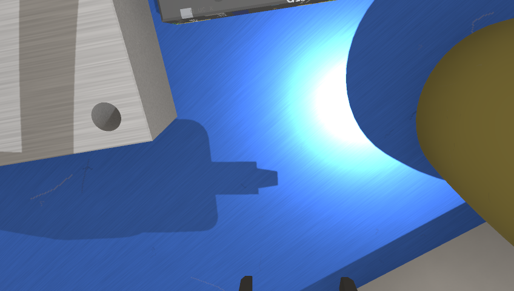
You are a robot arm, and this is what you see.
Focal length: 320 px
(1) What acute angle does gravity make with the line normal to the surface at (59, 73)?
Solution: 0 deg
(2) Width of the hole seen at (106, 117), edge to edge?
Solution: 0.9 cm
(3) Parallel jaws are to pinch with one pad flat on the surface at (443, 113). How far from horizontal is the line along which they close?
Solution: 5 deg
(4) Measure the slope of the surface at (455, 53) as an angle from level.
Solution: 82 deg
